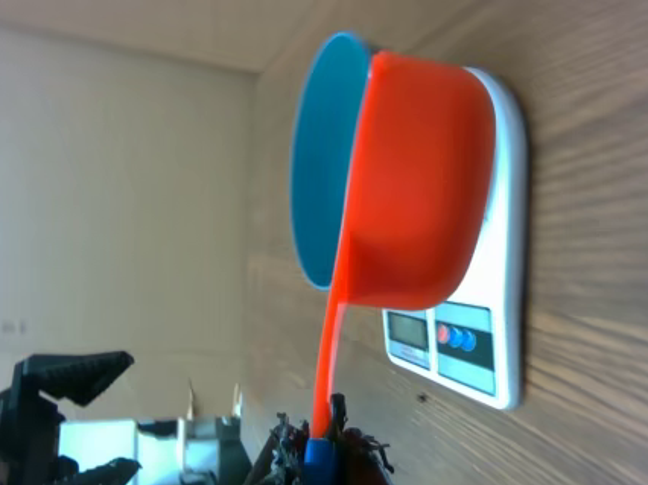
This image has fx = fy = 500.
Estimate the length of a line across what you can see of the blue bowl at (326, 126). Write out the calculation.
True size ≈ 16.5 cm
Edge pixels: (301, 268), (343, 33)
Size in pixels = √((343 − 301)² + (268 − 33)²) = 239 px
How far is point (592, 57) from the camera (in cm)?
25.7
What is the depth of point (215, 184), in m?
1.058
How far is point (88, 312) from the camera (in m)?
1.001
